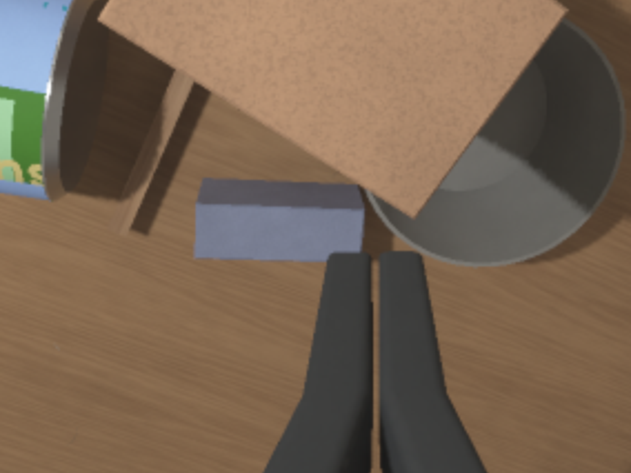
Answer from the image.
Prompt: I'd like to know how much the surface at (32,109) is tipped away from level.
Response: 4°

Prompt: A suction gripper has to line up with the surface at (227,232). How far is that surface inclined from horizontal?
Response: 0°

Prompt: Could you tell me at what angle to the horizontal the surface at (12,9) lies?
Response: 51°

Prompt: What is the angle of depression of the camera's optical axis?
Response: 67°

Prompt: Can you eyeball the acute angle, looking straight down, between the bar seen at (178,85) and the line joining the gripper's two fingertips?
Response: 63°

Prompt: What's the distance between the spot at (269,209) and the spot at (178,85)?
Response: 6.6 centimetres

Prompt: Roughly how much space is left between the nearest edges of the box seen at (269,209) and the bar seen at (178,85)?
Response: 2.1 centimetres

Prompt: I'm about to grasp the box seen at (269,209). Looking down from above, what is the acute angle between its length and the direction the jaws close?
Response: 5°

